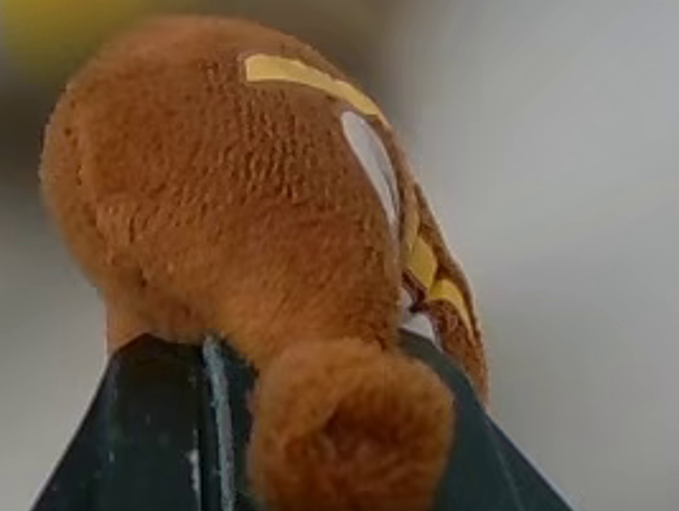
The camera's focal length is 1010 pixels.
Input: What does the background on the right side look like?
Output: A plain, blurry grey area.
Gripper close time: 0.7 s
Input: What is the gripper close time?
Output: 0.7 s
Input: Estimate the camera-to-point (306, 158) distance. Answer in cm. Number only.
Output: 8.1
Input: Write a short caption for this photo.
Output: A fuzzy brown object with yellow and white patches sits at the dark gripper jaws.
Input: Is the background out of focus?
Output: Yes, it's blurry.
